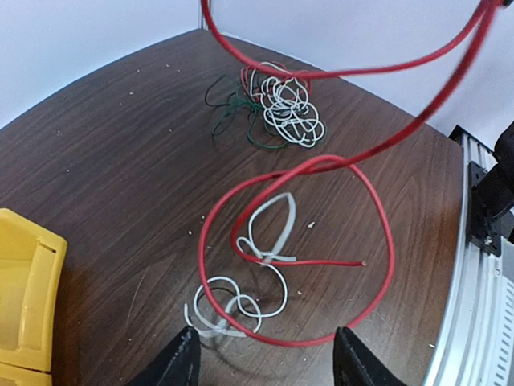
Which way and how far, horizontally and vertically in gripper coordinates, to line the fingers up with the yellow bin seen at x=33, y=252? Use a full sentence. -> The sideways and vertical offset from the gripper's axis to the yellow bin seen at x=33, y=252 is 205 mm left and 27 mm down.
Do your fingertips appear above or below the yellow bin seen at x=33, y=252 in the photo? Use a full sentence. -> The fingertips appear below the yellow bin seen at x=33, y=252 in the photo.
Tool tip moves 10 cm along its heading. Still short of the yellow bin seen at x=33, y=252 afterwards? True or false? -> False.
